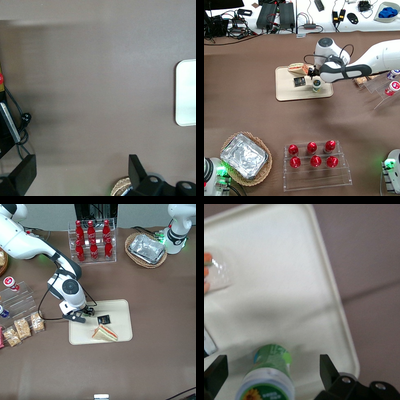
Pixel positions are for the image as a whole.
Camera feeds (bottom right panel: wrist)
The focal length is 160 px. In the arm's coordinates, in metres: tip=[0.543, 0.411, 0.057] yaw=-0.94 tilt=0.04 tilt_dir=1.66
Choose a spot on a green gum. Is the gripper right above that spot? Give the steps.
Green gum: at (269, 378)
Spot straight below the gripper: (275, 356)
Offset right in the picture ≈ -0.002 m
Offset up in the picture ≈ -0.004 m
Picture right, in the arm's axes = (cos(yaw), sin(yaw)) = (cos(-0.94), sin(-0.94)) = (0.590, -0.808)
Picture up, in the arm's axes = (-sin(yaw), cos(yaw)) = (0.808, 0.590)
Move = offset right · picture right + offset up · picture up = -0.002 · (0.590, -0.808) + (-0.004) · (0.808, 0.590) = (-0.004, -0.001) m
New position = tip + move = (0.543, 0.411) + (-0.004, -0.001) = (0.539, 0.410) m
Distance to move = √((-0.004)² + (-0.001)²) = 0.004 m
Lined up (within 0.02 m)? 0.004 < 0.02, so yes
